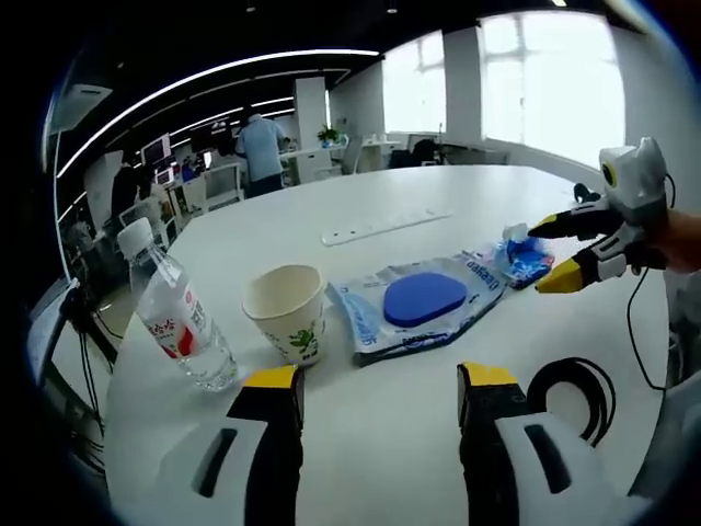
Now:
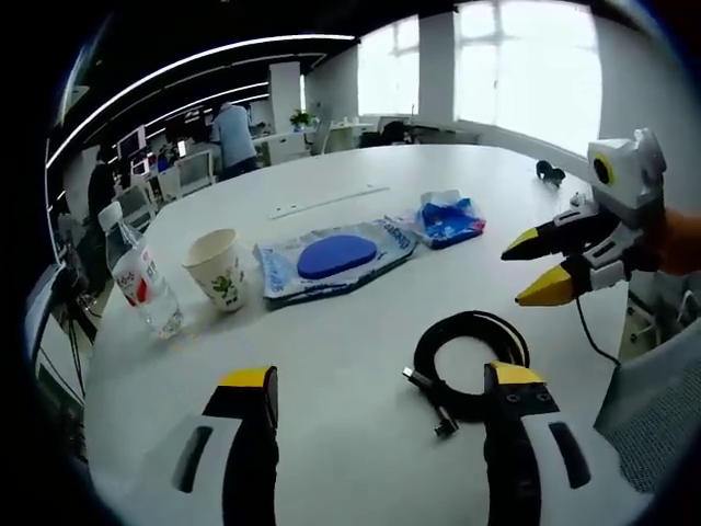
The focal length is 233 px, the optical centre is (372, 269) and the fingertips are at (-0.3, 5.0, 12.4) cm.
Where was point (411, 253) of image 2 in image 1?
[500, 295]
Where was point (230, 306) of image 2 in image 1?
[307, 360]
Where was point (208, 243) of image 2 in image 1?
[279, 286]
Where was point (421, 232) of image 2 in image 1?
[506, 272]
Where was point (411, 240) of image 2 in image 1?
[500, 281]
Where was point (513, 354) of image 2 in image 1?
[601, 403]
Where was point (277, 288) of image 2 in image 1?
[368, 340]
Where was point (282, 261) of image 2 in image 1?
[362, 303]
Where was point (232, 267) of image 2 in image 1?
[317, 319]
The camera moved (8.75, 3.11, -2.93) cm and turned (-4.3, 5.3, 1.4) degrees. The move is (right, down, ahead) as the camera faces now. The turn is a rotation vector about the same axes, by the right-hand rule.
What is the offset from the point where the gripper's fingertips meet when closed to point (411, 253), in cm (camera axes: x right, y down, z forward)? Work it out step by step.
Match in image 1: (500, 295)
Lens distortion: too large to triangulate
Depth: about 31.0 cm
Right of the camera = (x - centre x) * depth / focal length = (411 - 372) * 31.0 / 233 = 5.2 cm
Down from the camera = (y - centre y) * depth / focal length = (253 - 269) * 31.0 / 233 = -2.1 cm
From the fingertips = (right, down, depth) - fingertips = (5.2, -2.1, 31.0) - (-0.3, 5.0, 12.4) = (5.5, -7.1, 18.6) cm
Would the fingertips close on that exact spot? no
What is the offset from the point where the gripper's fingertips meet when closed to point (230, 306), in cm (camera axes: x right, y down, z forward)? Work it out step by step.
Match in image 1: (307, 360)
Lens distortion: too large to triangulate
Depth: about 23.4 cm
Right of the camera: about -16.7 cm
Down from the camera: about 4.3 cm
From the fingertips = (right, down, depth) - fingertips = (-16.7, 4.3, 23.4) - (-0.3, 5.0, 12.4) = (-16.4, -0.7, 11.0) cm
Would the fingertips close on that exact spot? no
